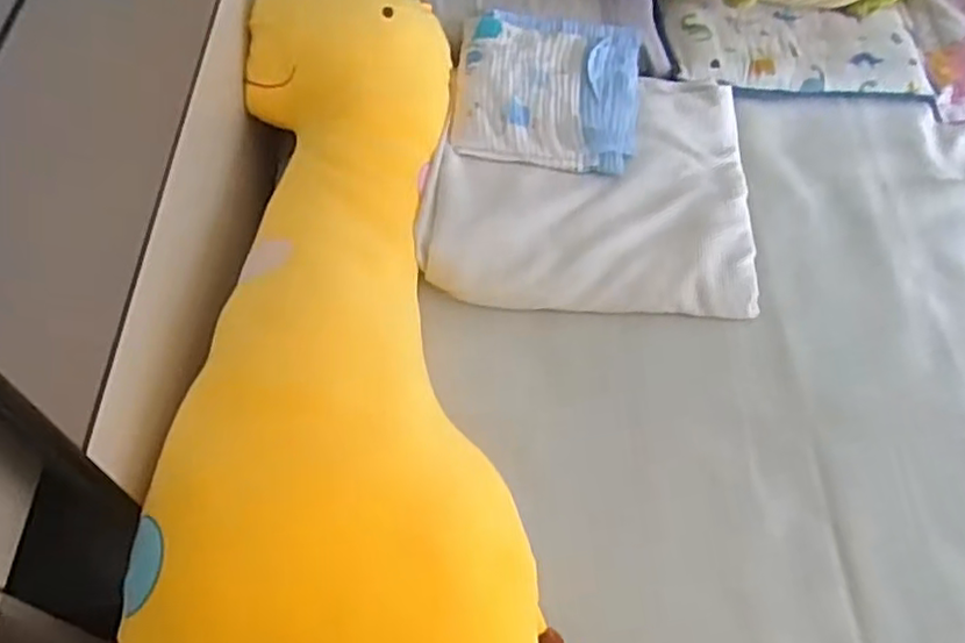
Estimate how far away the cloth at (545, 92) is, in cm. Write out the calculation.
Edges: (457, 79), (638, 105)
True size ≈ 28.9 cm
Apparent size = √((638 - 457)² + (105 - 79)²) = 183 px
Focal length ≈ 730 px
Depth = focal length · true size / apparent size = 730 · 28.9 / 183 = 115.3 cm
